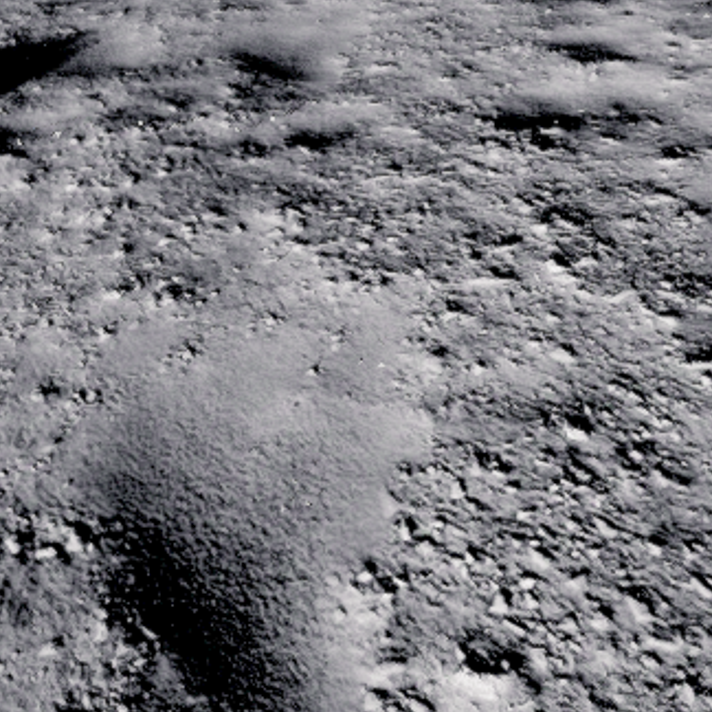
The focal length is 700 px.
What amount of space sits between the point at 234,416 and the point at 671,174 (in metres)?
2.43

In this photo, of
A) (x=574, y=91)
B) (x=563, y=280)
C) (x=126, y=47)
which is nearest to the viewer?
(x=563, y=280)

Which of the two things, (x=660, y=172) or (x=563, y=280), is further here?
(x=660, y=172)

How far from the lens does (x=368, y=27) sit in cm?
549

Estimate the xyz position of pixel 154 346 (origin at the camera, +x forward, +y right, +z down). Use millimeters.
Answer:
(3191, -855, -73)

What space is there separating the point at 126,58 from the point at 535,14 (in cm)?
343

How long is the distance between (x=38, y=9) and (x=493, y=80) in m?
5.34

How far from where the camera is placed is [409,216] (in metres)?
3.53

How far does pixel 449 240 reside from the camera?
334 centimetres

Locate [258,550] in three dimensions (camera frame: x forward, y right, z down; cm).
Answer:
(243, -30, 59)

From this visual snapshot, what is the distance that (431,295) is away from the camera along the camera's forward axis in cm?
310

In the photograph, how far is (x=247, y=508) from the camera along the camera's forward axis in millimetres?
2545

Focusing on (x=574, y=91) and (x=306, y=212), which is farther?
(x=574, y=91)

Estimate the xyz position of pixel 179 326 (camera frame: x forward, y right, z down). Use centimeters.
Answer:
(325, -77, -16)

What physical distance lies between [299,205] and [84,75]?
9.90ft

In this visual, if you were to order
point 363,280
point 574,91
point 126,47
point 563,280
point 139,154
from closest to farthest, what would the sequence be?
1. point 563,280
2. point 363,280
3. point 574,91
4. point 139,154
5. point 126,47

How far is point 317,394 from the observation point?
2835mm

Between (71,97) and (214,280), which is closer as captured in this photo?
(214,280)

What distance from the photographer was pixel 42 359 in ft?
10.7

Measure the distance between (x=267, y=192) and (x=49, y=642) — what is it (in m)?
2.38

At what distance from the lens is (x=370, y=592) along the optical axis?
226cm

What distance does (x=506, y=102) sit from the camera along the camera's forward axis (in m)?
4.20

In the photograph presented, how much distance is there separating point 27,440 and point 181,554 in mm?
895
